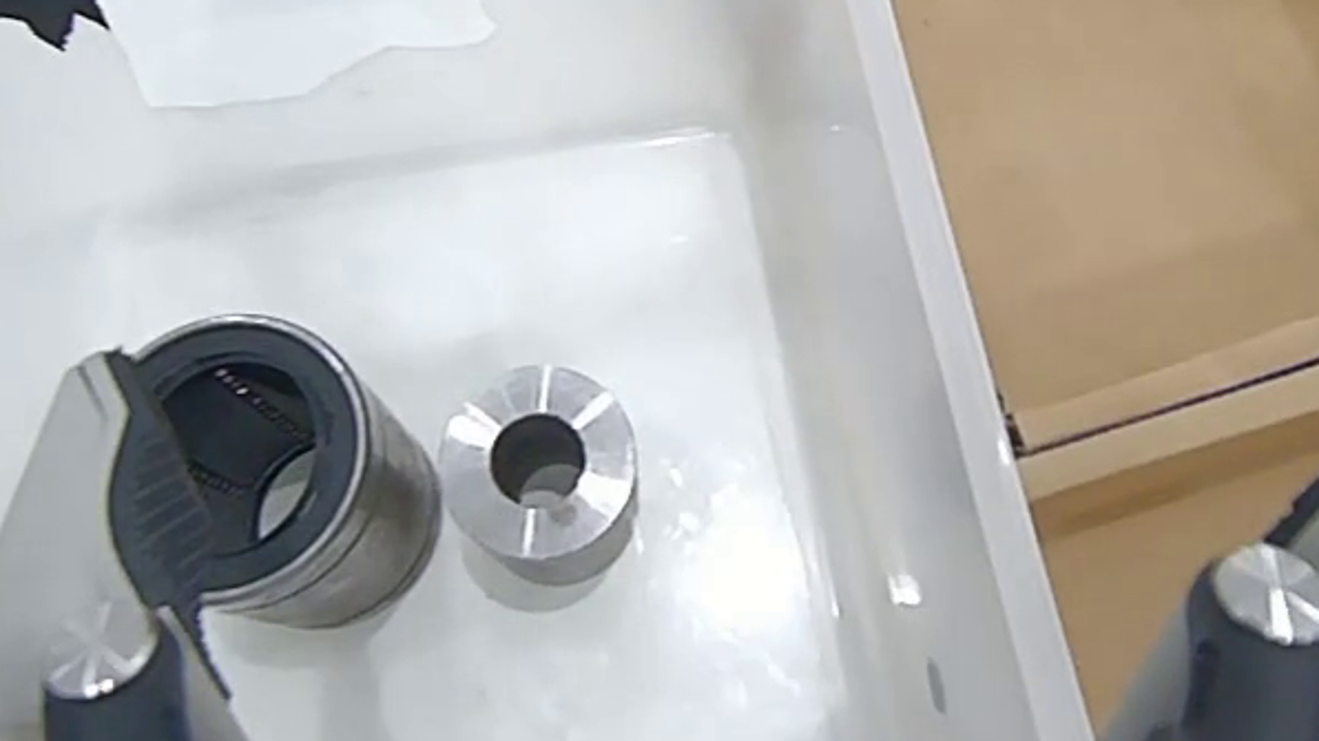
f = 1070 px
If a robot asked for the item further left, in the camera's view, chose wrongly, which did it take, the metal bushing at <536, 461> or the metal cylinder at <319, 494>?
the metal bushing
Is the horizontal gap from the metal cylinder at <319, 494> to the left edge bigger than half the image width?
no
